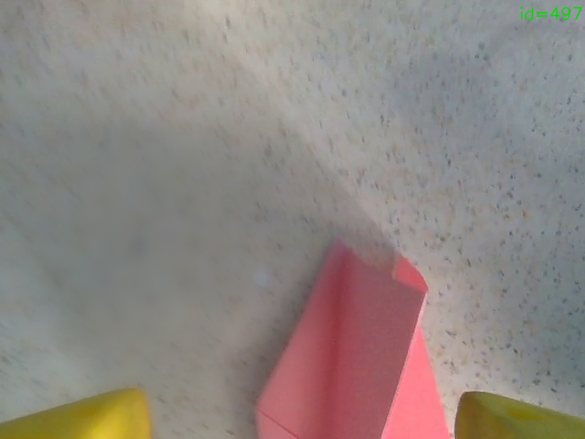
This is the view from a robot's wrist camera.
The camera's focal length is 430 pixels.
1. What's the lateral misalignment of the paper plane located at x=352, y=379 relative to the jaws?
Estimate: 23mm right.
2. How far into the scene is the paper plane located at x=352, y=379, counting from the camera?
193mm or so.
